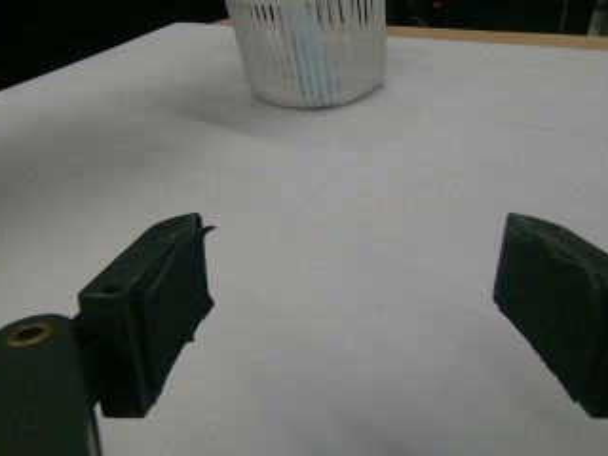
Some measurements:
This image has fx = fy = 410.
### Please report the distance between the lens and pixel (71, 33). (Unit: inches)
Roughly 27.8 inches

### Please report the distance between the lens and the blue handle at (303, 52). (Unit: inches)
Roughly 11.7 inches

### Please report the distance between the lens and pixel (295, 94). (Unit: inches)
Roughly 12.7 inches

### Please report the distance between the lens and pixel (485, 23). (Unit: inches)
Roughly 59.8 inches

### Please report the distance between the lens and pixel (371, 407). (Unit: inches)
Roughly 5.6 inches

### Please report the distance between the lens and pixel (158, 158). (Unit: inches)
Roughly 12.3 inches

